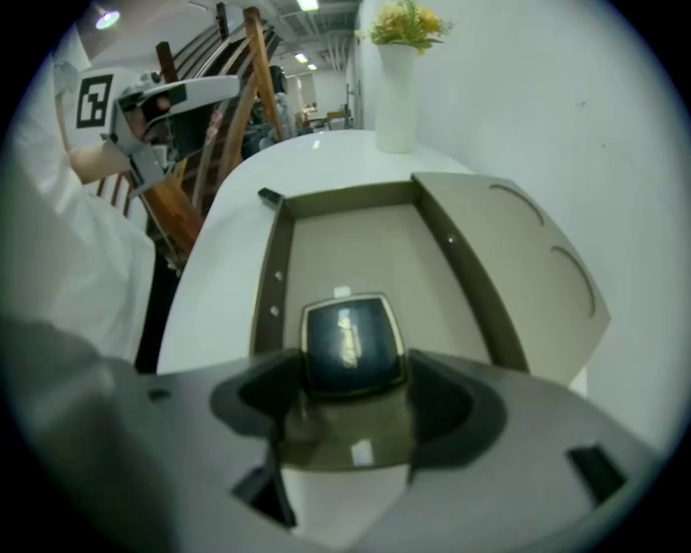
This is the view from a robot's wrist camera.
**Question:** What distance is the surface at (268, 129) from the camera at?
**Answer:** Around 153.4 cm

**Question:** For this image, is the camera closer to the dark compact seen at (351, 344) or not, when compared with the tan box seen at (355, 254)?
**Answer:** Yes

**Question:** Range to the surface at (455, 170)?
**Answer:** Around 28.4 cm

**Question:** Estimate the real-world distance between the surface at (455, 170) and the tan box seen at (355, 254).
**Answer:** Around 32.9 cm

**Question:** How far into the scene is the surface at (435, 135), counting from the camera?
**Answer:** Around 43.3 cm

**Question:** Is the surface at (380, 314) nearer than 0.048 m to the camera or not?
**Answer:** No

